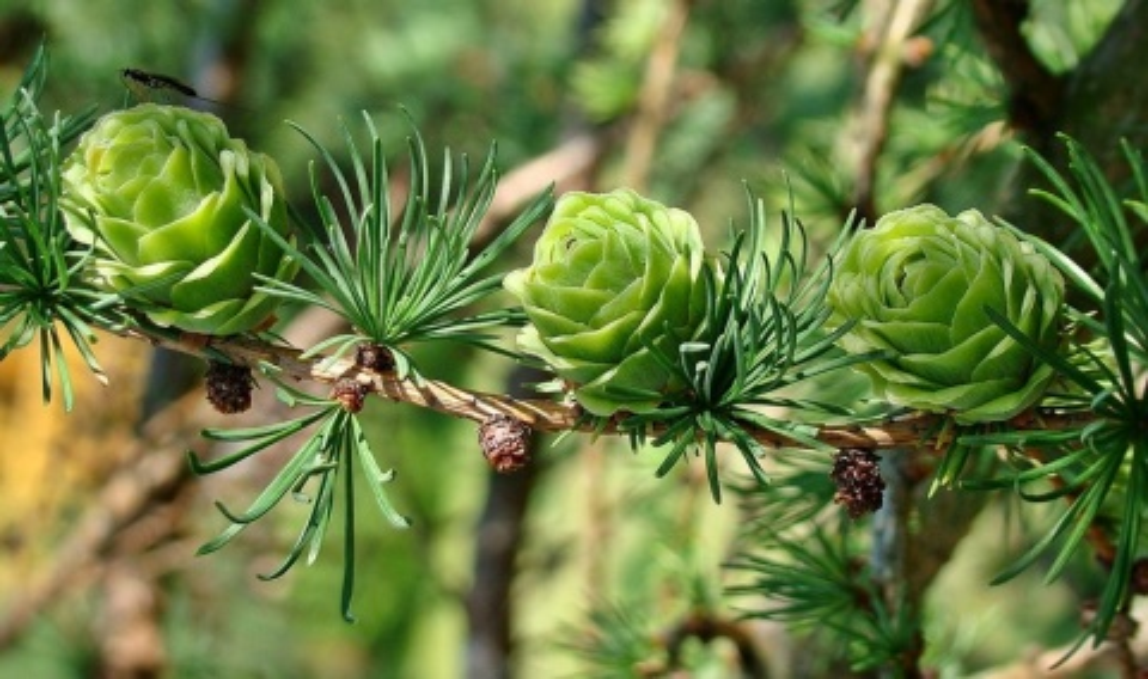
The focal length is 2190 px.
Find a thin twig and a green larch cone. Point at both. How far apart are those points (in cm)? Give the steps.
Thin twig: pixel (541, 410), depth ≈ 24.5 cm
Green larch cone: pixel (948, 314), depth ≈ 23.5 cm
Difference across the image ≈ 4.5 cm
Depth difference = 24.5 - 23.5 = 1.0 cm
Straight-line distance = sqrt(difference across the image^2 + depth difference^2) = sqrt(4.5^2 + 1.0^2) = 4.6 cm
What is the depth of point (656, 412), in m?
0.234
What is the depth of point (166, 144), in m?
0.246
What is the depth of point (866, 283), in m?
0.238
